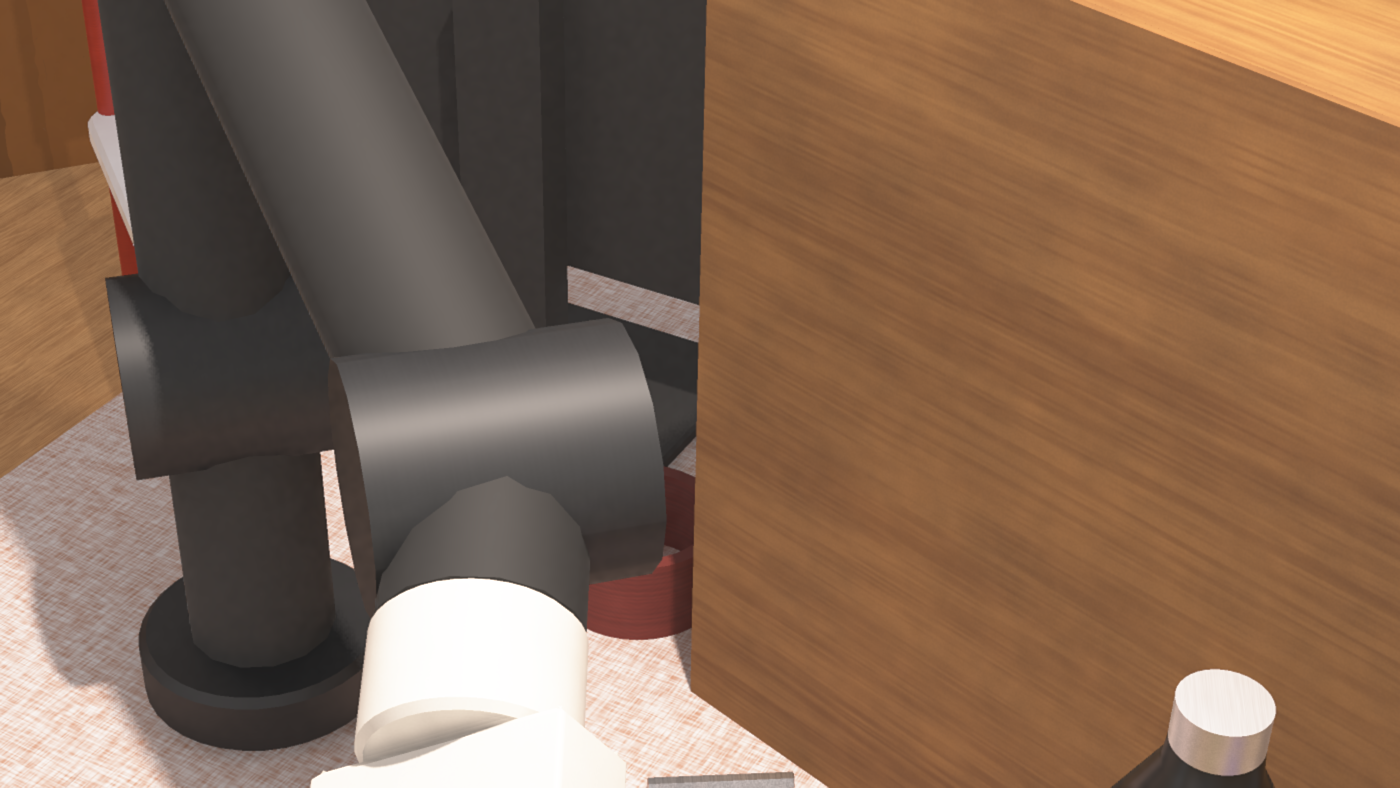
**Is the camera closer to point column 596, row 386 than to point column 341, row 521? Format: JSON**
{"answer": true}

**How far is point column 278, row 587 from where the picture was taken, in inches? Format: JSON**
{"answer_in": 41.9}

**If I'm looking through this camera, how far away is point column 996, row 665, in inches? Format: JSON**
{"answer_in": 37.4}

